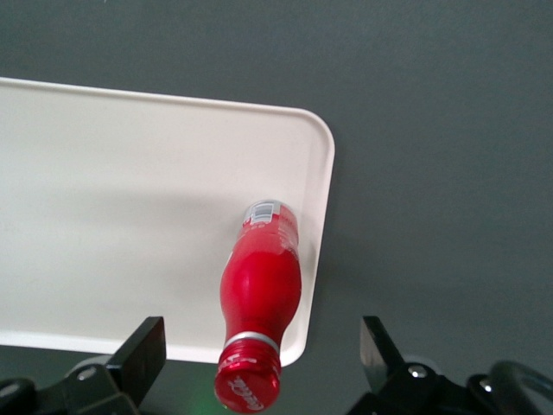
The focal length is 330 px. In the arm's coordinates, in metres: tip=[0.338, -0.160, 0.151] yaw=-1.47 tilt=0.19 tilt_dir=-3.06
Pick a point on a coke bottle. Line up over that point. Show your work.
Coke bottle: at (262, 277)
Spot straight below the gripper: (259, 322)
Error right in the image ≈ 0.000 m
Error up in the image ≈ 0.008 m
Image right, in the arm's axes = (cos(yaw), sin(yaw)) = (cos(-1.47), sin(-1.47)) = (0.101, -0.995)
Image up, in the arm's axes = (-sin(yaw), cos(yaw)) = (0.995, 0.101)
Move = error right · image right + error up · image up = 0.000 · (0.101, -0.995) + 0.008 · (0.995, 0.101) = (0.008, 0.001) m
Target = tip + move = (0.338, -0.160) + (0.008, 0.001) = (0.346, -0.159) m
Distance to move = √(0.008² + 0.001²) = 0.008 m
Already lined up (within 0.02 m)? 0.008 < 0.02, so yes
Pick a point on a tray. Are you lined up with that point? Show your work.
Tray: at (127, 188)
Spot straight below the gripper: (259, 322)
Error right in the image ≈ -0.126 m
Error up in the image ≈ 0.027 m
Image right, in the arm's axes = (cos(yaw), sin(yaw)) = (cos(-1.47), sin(-1.47)) = (0.101, -0.995)
Image up, in the arm's axes = (-sin(yaw), cos(yaw)) = (0.995, 0.101)
Move = error right · image right + error up · image up = -0.126 · (0.101, -0.995) + 0.027 · (0.995, 0.101) = (0.014, 0.128) m
Target = tip + move = (0.338, -0.160) + (0.014, 0.128) = (0.352, -0.032) m
Distance to move = √(0.014² + 0.128²) = 0.129 m
Lined up (within 0.02 m)? 0.129 ≥ 0.02, so no
